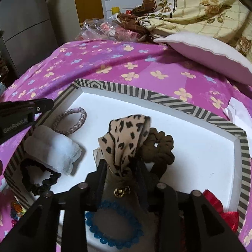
What distance is the glossy gold metal bell at x=118, y=191 from the camera at? (in centimeters)

11.4

So how far away from us is the spot at x=198, y=158 in this picture? (in centimeters)

14.1

What's nearer the camera in this picture, the leopard-print bow at x=125, y=139 or the spot at x=31, y=65?

leopard-print bow at x=125, y=139

Roughly how much farther back than the spot at x=76, y=164 is the spot at x=124, y=66? (in centimeters)

15.9

Depth of the fluffy white scrunchie at x=57, y=153 from the viewer? (in centimeters)

11.8

Tell me the distance from the camera to the spot at x=117, y=150. (in centimeters)

11.4

Please give distance of the glossy gold metal bell at x=118, y=191 from the leopard-print bow at x=125, y=139. (in centimeters)

5.8

How far is the spot at x=76, y=164 to the fluffy white scrunchie at x=57, y=153? (in centimeters)

3.6

